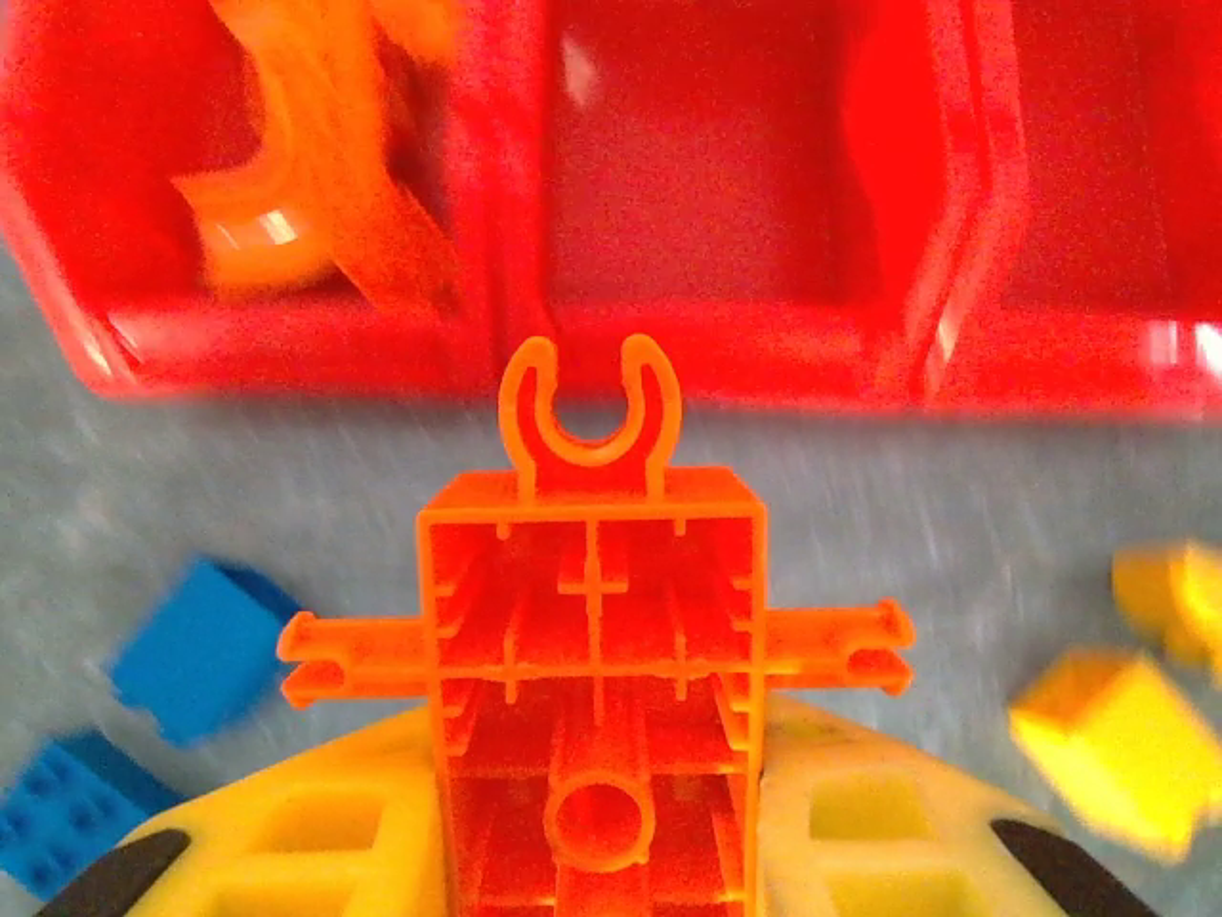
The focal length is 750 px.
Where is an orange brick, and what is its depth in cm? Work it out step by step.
Location: (592, 631)
Edges: (439, 815), (767, 514)
Size in the image = sqrt((767 - 439)**2 + (815 - 514)**2) = 445 px
Real size ~ 4.1 cm
Depth = focal length * real size / size in the image = 750 * 4.1 / 445 = 6.9 cm
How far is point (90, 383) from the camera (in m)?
0.212
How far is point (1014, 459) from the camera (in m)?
0.252
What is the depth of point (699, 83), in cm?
27.0
